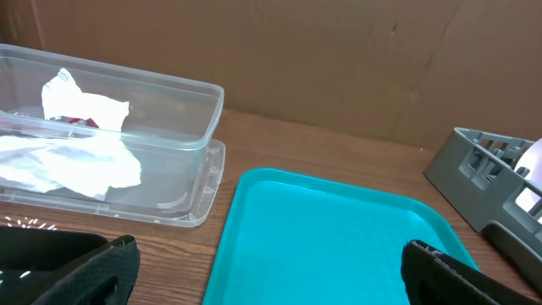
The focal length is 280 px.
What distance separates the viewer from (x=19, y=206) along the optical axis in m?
0.280

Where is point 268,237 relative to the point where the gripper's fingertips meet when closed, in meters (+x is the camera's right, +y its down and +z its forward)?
(-0.003, 0.063, 0.221)

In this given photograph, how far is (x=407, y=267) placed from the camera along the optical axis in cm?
9.3

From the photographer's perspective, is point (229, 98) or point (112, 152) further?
point (229, 98)

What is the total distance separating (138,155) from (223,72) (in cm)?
35.3

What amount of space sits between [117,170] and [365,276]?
29.1 cm

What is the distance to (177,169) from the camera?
10.74 inches

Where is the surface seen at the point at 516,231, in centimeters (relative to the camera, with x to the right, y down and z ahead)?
(32.2, 10.3, 35.9)

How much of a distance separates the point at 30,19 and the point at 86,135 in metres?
0.468

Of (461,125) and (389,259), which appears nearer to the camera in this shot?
(389,259)

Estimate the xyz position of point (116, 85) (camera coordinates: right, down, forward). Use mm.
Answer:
(-223, -96, 392)

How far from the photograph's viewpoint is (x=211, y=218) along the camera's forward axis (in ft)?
1.064

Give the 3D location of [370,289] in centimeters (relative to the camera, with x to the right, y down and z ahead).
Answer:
(10.3, 14.2, 28.5)

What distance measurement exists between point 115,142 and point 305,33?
16.16 inches

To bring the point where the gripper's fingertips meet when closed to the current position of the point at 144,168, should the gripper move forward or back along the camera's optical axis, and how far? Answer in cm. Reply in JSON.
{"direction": "forward", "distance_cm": 17.6}

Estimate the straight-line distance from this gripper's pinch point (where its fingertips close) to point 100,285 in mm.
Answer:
51

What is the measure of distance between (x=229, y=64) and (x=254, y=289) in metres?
0.439

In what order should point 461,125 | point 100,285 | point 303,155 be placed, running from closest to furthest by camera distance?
point 100,285 < point 303,155 < point 461,125

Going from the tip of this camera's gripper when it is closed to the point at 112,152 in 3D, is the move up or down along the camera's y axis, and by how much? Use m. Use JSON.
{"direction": "up", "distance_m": 0.034}

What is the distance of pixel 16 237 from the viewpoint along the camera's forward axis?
0.214 m

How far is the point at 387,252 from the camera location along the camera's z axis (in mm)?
334

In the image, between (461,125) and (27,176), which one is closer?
(27,176)

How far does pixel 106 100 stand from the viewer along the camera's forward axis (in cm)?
39.7

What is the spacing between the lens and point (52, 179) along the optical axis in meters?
0.291

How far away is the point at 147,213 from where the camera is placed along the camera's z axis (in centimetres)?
30.2

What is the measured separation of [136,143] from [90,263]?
0.198 metres

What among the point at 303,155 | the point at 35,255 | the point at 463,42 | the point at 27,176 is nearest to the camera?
the point at 35,255
